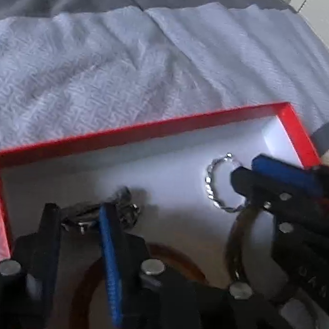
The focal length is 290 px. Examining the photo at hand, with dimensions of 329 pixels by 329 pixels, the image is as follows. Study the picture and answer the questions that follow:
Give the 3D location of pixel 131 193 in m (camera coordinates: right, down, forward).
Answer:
(-0.018, 0.016, 0.161)

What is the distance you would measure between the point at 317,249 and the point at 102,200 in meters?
0.113

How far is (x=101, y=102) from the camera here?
0.577 ft

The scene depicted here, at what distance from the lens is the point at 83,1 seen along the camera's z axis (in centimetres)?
22.0

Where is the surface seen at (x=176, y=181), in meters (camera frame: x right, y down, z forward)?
(0.007, 0.010, 0.178)

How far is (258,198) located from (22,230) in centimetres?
13.4

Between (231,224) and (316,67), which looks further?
(316,67)

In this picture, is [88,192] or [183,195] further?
[183,195]

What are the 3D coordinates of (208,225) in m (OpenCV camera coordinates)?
(0.028, 0.037, 0.176)

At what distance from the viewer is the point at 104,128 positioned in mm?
171

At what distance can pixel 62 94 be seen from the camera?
0.550 ft

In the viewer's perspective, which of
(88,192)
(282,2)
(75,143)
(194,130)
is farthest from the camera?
(282,2)

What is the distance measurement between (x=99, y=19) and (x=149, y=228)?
16.9cm

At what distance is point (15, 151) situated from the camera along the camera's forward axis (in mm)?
105

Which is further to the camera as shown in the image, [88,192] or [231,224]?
[231,224]

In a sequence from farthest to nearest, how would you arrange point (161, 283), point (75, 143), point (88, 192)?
point (88, 192) → point (75, 143) → point (161, 283)

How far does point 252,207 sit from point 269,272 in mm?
47

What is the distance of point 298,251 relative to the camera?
12.0 centimetres

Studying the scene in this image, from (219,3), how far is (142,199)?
279 mm

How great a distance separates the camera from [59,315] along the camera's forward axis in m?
0.113

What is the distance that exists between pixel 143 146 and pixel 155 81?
66mm

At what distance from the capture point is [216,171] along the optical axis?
196 mm

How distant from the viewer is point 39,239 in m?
0.083
